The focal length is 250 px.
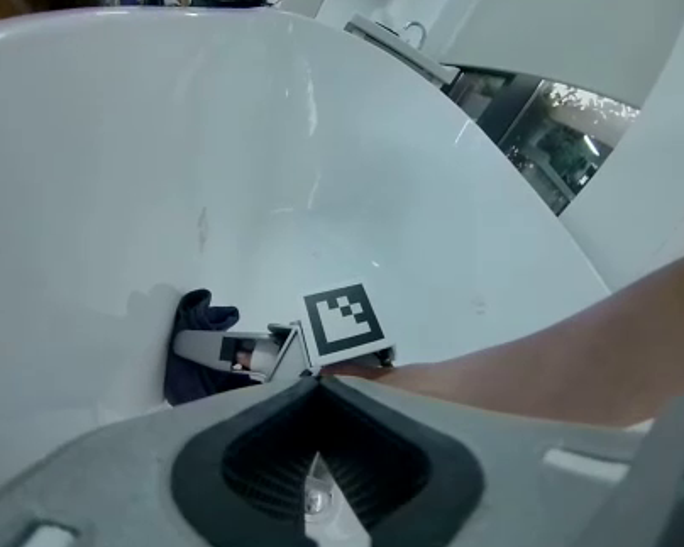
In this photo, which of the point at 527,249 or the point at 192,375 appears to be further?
the point at 527,249

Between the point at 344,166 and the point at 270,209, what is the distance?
270 millimetres

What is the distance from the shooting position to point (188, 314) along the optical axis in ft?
0.77

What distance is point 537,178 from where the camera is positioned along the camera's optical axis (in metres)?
1.26

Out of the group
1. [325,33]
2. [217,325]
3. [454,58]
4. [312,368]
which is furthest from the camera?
[454,58]

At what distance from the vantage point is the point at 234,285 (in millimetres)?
509

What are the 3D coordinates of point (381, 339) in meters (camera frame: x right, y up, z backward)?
(0.029, -0.049, -0.186)

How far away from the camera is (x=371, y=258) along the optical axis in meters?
0.77

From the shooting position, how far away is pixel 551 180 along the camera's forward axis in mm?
1244

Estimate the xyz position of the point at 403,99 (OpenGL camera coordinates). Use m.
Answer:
(0.209, 0.560, -0.717)

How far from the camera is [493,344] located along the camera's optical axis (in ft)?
1.43

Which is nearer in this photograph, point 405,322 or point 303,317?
point 303,317

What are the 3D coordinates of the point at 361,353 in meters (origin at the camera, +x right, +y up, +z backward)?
(0.014, -0.057, -0.179)

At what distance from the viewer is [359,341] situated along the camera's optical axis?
0.605 ft

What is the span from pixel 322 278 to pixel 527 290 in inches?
17.96

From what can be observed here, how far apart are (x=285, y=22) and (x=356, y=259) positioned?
670 millimetres

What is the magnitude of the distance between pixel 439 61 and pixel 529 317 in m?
1.86

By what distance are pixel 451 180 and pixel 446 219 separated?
0.12m

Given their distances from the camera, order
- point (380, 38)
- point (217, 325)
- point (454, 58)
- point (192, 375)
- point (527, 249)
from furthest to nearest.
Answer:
point (454, 58) → point (380, 38) → point (527, 249) → point (217, 325) → point (192, 375)

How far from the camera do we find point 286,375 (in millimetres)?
175

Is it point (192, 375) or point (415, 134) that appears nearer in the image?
point (192, 375)

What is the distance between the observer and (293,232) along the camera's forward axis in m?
0.72

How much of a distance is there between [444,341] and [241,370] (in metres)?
0.45
